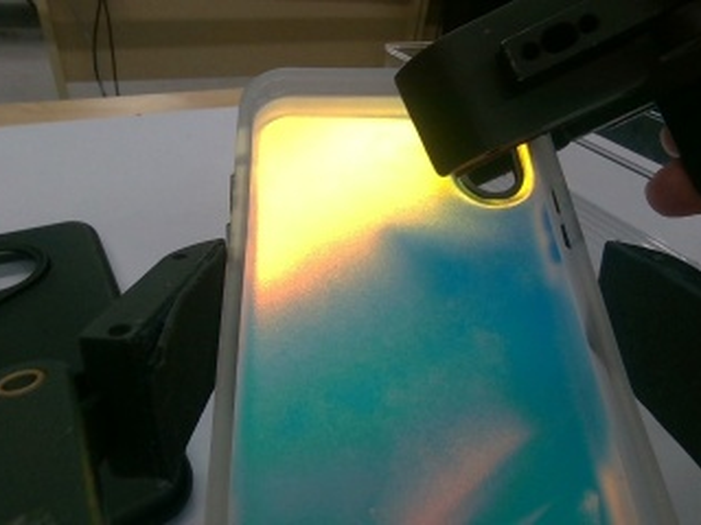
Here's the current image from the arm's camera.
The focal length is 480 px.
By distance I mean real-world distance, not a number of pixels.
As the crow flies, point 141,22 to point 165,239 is 133.4 centimetres.
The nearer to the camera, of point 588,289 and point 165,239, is point 588,289.
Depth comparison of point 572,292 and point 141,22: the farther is point 141,22.
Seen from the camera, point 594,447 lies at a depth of 7.2 centimetres.
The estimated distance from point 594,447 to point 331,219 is 6.0 centimetres.
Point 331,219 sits 9.5 centimetres from the camera.
